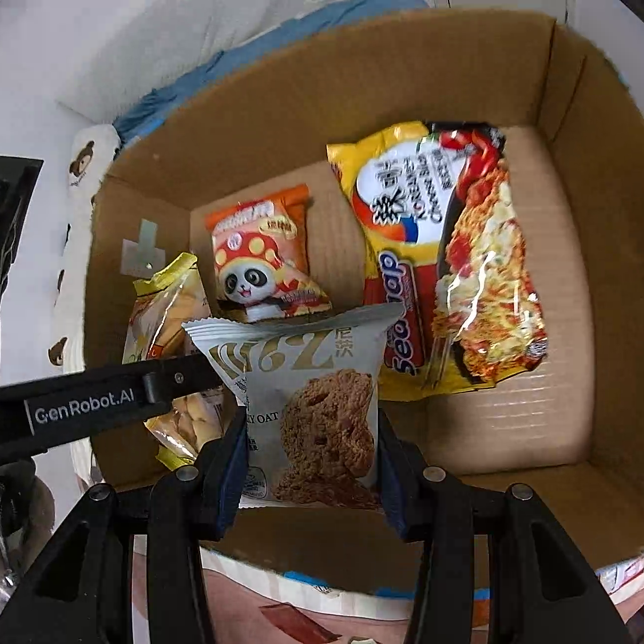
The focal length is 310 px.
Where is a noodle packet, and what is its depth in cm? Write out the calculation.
Position in the image: (263, 280)
Edges: (215, 266), (305, 249)
Size in the image = √((305 − 215)² + (266 − 249)²) = 92 px
Physical size ≈ 6.3 cm
Depth = focal length × physical size ÷ size in the image = 310 × 6.3 ÷ 92 = 21.2 cm
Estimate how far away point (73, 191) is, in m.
0.717
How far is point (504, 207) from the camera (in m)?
0.137
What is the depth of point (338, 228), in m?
0.204
